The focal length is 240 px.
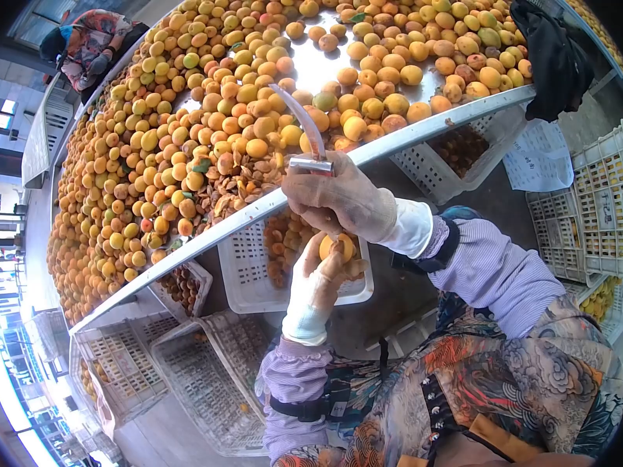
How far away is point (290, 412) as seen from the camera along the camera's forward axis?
26.7 cm

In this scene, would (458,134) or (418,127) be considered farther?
(458,134)

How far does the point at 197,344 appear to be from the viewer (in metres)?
0.855

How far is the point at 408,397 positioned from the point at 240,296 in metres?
0.474

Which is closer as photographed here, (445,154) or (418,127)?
(418,127)

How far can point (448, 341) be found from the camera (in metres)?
0.307

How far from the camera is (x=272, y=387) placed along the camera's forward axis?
0.280 m

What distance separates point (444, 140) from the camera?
0.625 metres

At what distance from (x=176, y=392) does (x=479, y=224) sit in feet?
3.223

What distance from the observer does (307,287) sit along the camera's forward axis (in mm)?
286

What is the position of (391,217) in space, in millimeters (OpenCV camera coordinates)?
(75, -15, 215)

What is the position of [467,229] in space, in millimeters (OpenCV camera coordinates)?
(176, -6, 230)

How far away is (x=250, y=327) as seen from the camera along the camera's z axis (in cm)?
79.9

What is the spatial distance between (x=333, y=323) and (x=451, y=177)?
1.842 ft

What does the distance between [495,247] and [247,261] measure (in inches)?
24.33

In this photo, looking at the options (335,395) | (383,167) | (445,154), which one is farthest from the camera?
(383,167)

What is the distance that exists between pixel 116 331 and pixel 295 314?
2.687ft

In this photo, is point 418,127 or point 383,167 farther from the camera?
point 383,167

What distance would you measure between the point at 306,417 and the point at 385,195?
1.027 ft

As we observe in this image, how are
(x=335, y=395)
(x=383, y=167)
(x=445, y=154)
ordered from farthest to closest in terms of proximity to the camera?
(x=383, y=167)
(x=445, y=154)
(x=335, y=395)

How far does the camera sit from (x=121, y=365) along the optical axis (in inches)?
20.76

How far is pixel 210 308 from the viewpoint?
0.926m

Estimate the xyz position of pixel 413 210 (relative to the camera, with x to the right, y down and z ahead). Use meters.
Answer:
(0.103, -0.024, 0.225)
